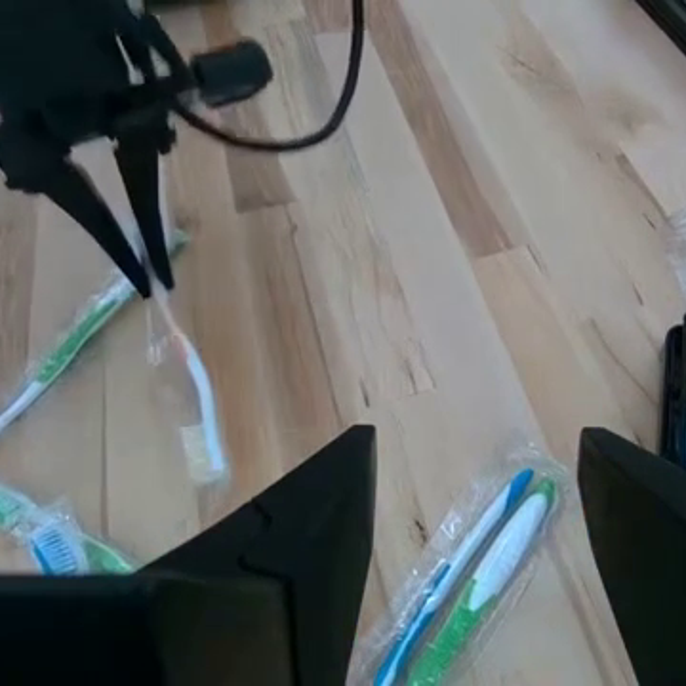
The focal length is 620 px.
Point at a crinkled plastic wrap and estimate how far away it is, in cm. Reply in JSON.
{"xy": [422, 646], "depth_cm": 26.0}
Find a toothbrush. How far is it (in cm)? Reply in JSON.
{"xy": [454, 564], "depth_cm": 27.4}
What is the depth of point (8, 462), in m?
0.319
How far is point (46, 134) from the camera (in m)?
0.267
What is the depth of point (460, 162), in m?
0.424
